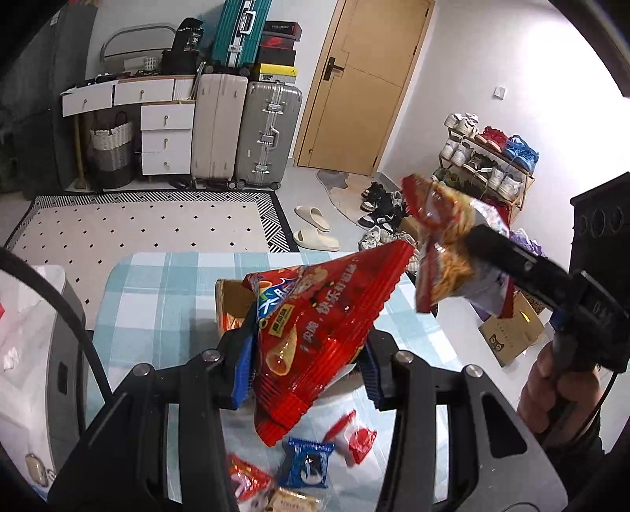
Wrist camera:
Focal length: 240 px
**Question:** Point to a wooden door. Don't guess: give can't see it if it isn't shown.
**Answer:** (365, 78)

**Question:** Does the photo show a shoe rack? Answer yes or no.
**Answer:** yes

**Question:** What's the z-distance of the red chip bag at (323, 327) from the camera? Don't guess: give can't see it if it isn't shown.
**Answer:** 0.08 m

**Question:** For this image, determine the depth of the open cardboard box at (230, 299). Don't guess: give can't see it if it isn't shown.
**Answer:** 0.41 m

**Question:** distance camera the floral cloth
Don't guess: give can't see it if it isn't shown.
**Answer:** can't see it

